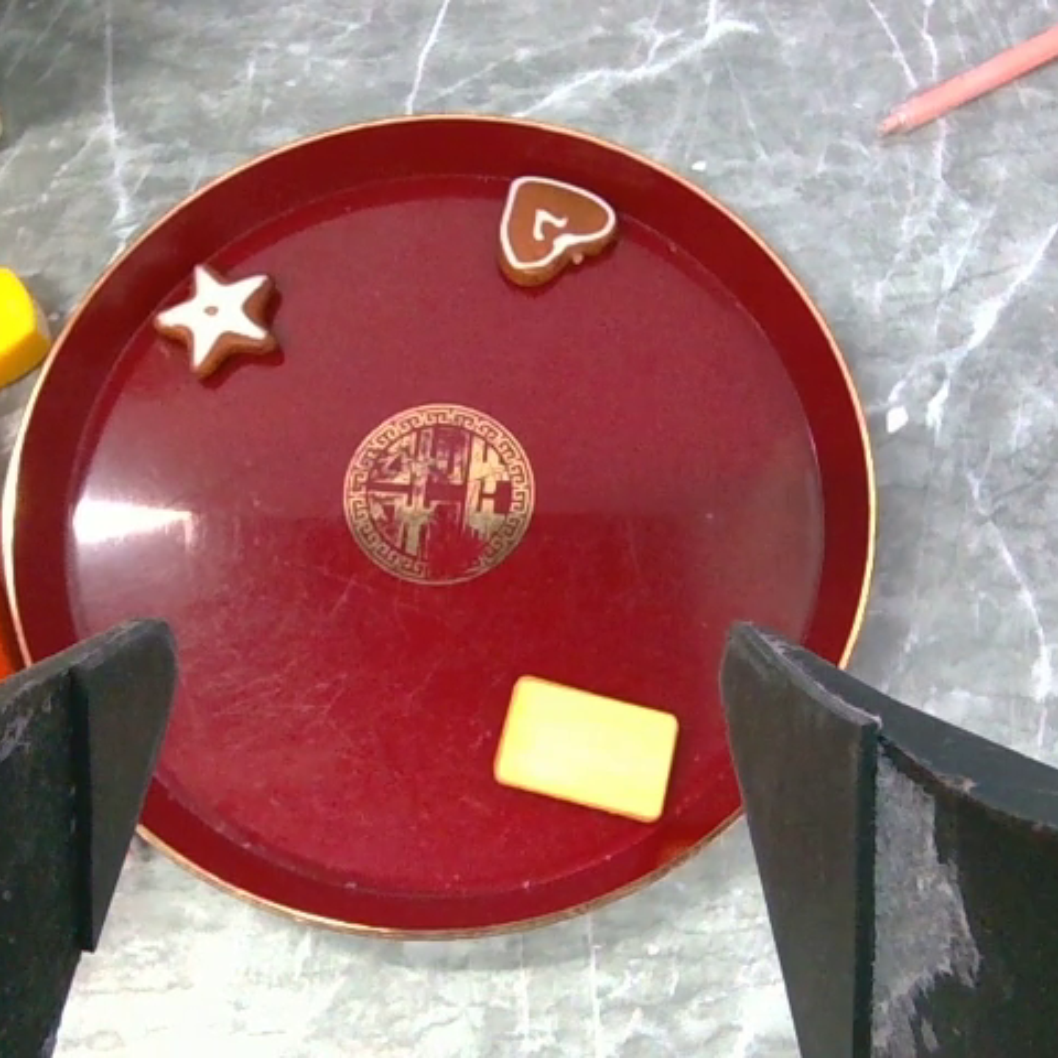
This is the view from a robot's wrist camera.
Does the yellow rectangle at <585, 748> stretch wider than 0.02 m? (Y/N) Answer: Y.
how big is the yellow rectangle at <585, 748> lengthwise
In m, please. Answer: 0.055 m.
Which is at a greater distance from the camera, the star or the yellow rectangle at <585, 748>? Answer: The star.
